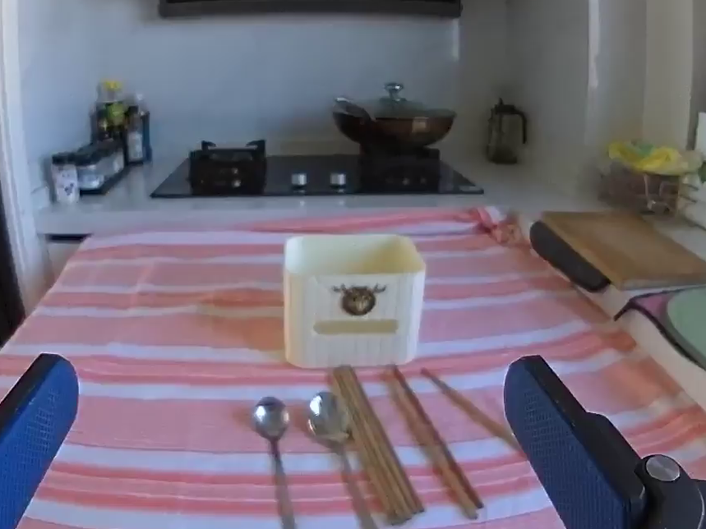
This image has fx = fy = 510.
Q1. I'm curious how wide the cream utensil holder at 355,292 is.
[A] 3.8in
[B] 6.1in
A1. [B] 6.1in

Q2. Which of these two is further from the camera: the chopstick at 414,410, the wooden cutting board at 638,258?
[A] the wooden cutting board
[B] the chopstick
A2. [A] the wooden cutting board

